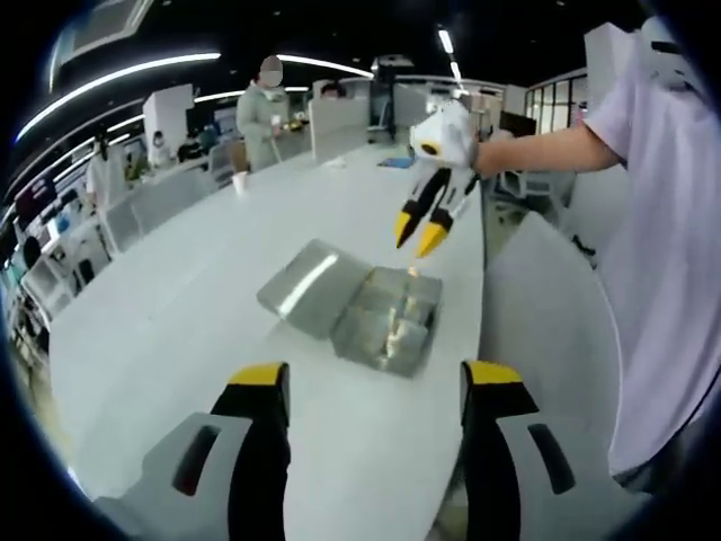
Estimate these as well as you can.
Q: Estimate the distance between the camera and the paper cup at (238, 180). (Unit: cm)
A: 92.4
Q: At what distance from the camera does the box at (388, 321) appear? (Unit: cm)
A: 30.6
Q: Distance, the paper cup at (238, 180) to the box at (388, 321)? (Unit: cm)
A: 98.1
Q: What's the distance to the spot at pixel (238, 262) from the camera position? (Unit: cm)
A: 51.0
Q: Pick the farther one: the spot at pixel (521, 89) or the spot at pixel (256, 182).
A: spot at pixel (521, 89)
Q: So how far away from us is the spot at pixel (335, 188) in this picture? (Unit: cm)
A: 88.9
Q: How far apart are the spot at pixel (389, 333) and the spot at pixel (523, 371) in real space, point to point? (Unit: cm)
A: 19.1
